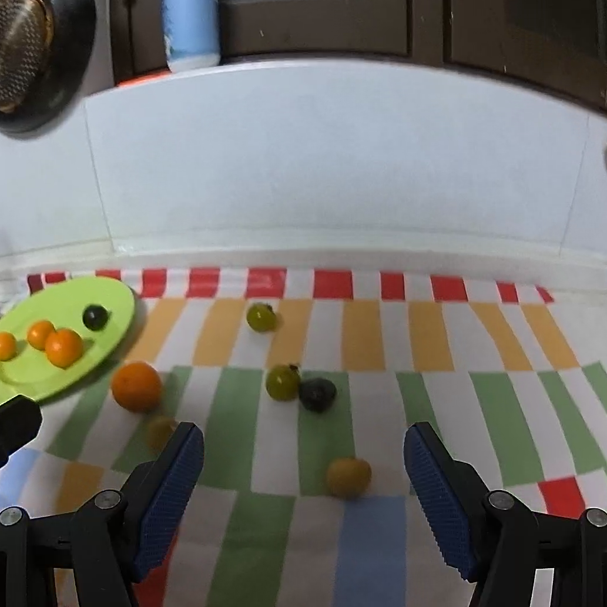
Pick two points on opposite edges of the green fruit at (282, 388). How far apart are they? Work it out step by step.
Real size ≈ 2.7 cm
Edges: (282, 365), (282, 401)
Size in the image = 401 - 365 = 36 px
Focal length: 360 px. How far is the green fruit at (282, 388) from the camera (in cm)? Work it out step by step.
Depth = focal length × real size / size in the image = 360 × 2.7 / 36 = 27.0 cm
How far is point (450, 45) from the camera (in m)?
0.300
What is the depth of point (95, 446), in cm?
23.5
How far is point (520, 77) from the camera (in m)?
0.309
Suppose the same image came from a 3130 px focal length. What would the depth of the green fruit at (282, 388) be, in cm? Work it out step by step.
Depth = focal length × real size / size in the image = 3130 × 2.7 / 36 = 234.8 cm
